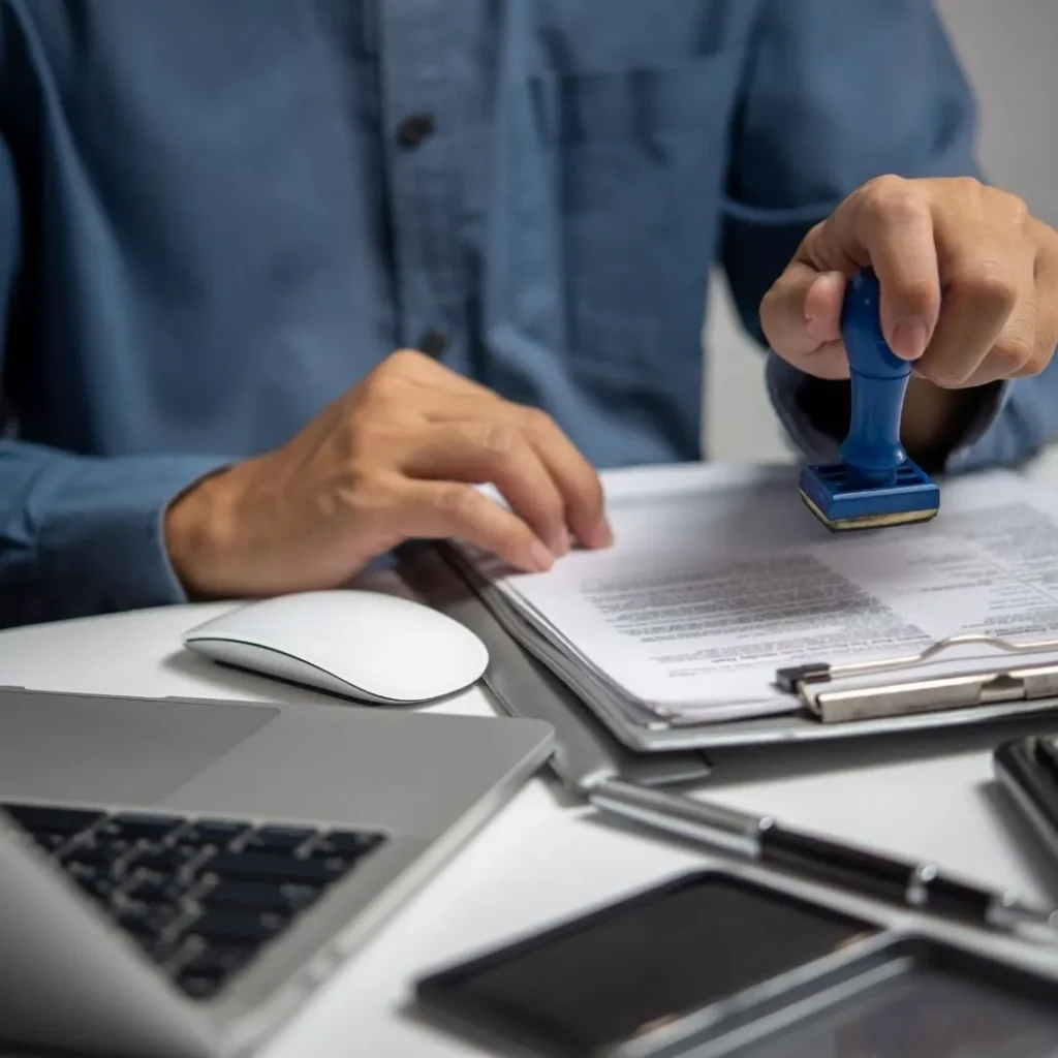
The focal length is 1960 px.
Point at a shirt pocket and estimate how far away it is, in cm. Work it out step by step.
Position in the image: (636, 205)
Edge pixels: (627, 376), (653, 58)
Span in pixels = sqrt((653 - 627)^2 + (376 - 58)^2) = 319 px
Physical span: about 15.6 cm
Depth = focal length * physical span / span in pixels = 1960 * 15.6 / 319 = 95.8 cm
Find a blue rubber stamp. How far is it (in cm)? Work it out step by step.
Position in the image: (871, 432)
Edge pixels: (869, 269), (871, 527)
Span in pixels = sqrt((871 - 869)^2 + (527 - 269)^2) = 258 px
Physical span: about 8.4 cm
Depth = focal length * physical span / span in pixels = 1960 * 8.4 / 258 = 63.8 cm
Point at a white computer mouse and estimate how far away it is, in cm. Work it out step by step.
Position in the image: (347, 645)
Edge pixels: (186, 631), (487, 659)
Span in pixels = sqrt((487 - 186)^2 + (659 - 631)^2) = 302 px
Physical span: about 9.5 cm
Depth = focal length * physical span / span in pixels = 1960 * 9.5 / 302 = 61.7 cm
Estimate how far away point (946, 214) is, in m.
0.65
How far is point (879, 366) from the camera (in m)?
0.64
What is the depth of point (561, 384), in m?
0.94
